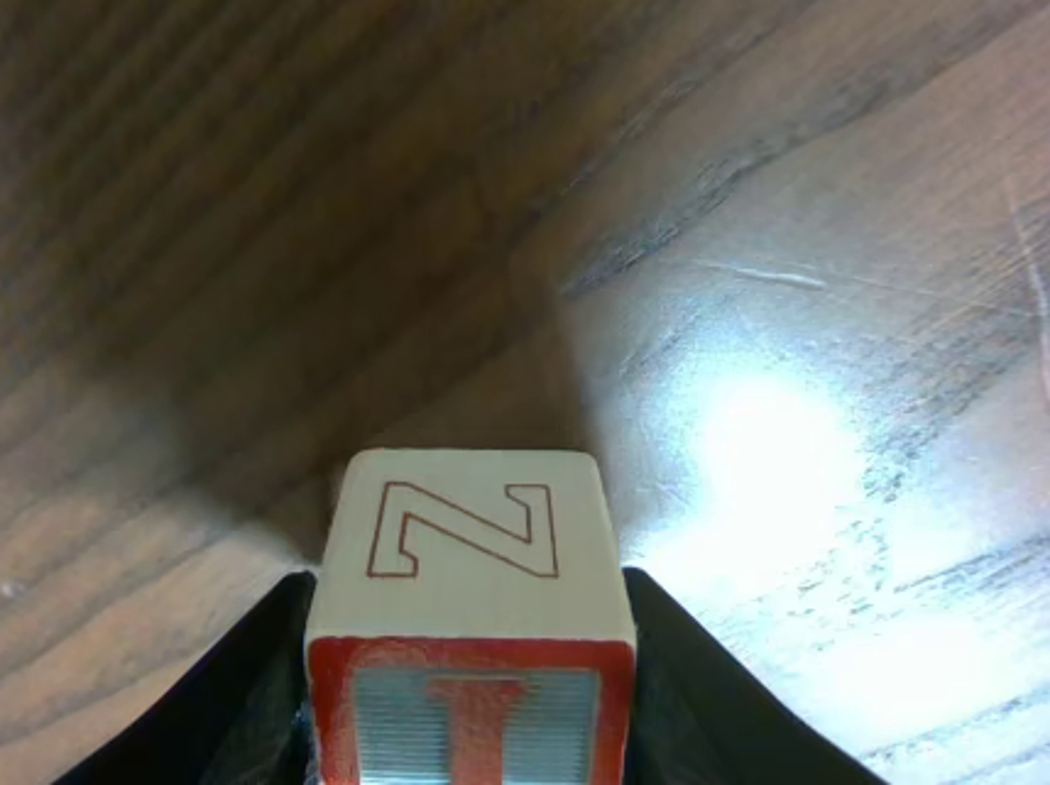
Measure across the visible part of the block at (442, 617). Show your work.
Actual size ≈ 3.0 cm
Edges: (309, 617), (630, 617)
Size in pixels = 630 - 309 = 321 px
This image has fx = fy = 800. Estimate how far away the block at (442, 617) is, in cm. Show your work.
Distance = focal length · actual size / size in pixels = 800 · 3.0 / 321 = 7.5 cm
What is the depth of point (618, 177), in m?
0.083
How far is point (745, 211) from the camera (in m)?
0.084
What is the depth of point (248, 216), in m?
0.086
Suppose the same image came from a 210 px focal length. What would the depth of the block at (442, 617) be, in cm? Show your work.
Distance = focal length · actual size / size in pixels = 210 · 3.0 / 321 = 2.0 cm
